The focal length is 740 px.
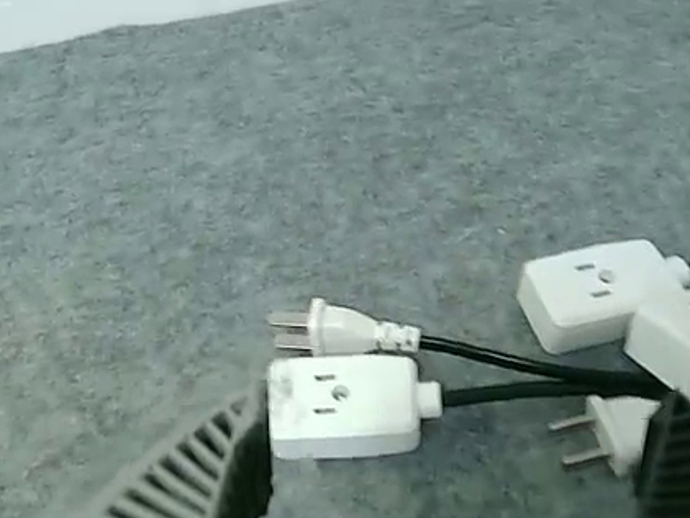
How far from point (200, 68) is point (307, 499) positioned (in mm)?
233

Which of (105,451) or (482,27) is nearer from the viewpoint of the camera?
(105,451)

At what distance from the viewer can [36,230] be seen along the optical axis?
32.1 centimetres

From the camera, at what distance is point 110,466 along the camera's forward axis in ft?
0.816

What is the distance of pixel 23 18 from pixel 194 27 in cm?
8.9

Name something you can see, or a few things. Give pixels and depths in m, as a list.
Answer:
- single socket (340, 408): 0.231 m

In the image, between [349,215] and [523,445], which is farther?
[349,215]

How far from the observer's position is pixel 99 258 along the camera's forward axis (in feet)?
1.006

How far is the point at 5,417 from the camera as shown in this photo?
26.6cm

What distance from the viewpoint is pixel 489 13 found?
37.3cm

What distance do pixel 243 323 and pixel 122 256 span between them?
6.6 centimetres

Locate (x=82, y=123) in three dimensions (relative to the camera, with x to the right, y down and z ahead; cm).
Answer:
(-12.7, -6.5, 36.1)

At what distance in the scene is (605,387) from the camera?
9.24 inches

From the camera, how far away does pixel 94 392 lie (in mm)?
267

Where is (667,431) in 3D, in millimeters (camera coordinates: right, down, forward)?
(45, 24, 103)

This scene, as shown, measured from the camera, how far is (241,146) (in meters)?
0.338

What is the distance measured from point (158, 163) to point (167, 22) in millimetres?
107
